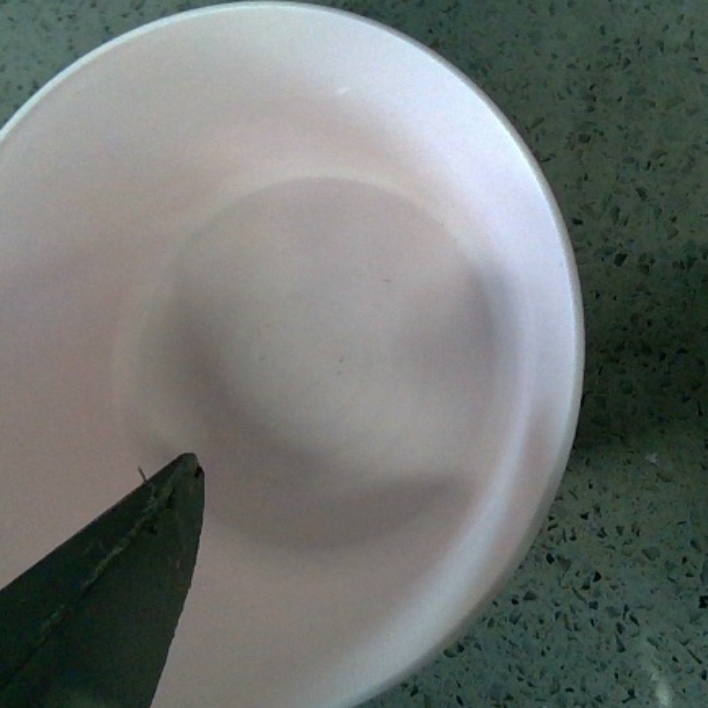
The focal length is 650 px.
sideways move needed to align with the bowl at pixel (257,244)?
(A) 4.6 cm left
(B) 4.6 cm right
(A)
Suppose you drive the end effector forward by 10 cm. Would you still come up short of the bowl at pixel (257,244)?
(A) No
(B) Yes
(A)
